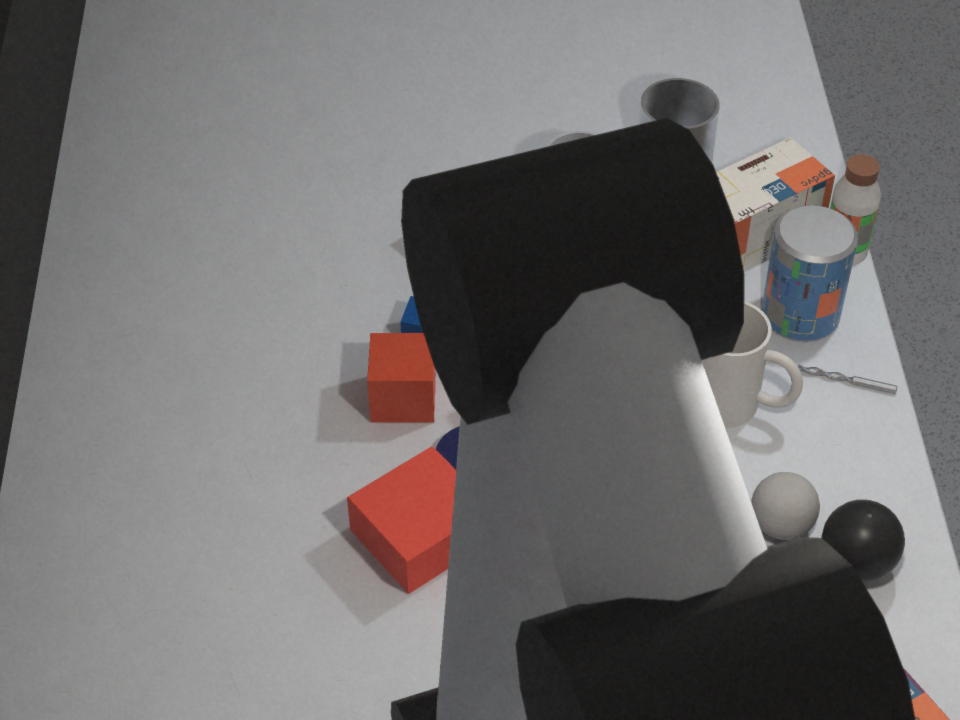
Operator: Need to know if the point at (879, 248) is further from the camera than the can at pixel (809, 272). (Y/N)
Robot: Y.
Operator: Quick one: the cube at pixel (400, 379) or the point at (744, 679), which is farther out from the camera?
Robot: The cube at pixel (400, 379).
Operator: What distance is the ball at pixel (866, 537) from the camera at, in centimeters?
Robot: Roughly 138 cm.
Operator: Which is closest to the camera between the point at (428, 693) and the point at (813, 242)?
Robot: The point at (428, 693).
Operator: Is the camera more than 74 cm away from the point at (715, 367)? (Y/N)
Robot: Y.
Operator: Work out how far the point at (857, 221) is from the camera's viewpoint. [centimeters]
Robot: Roughly 163 cm.
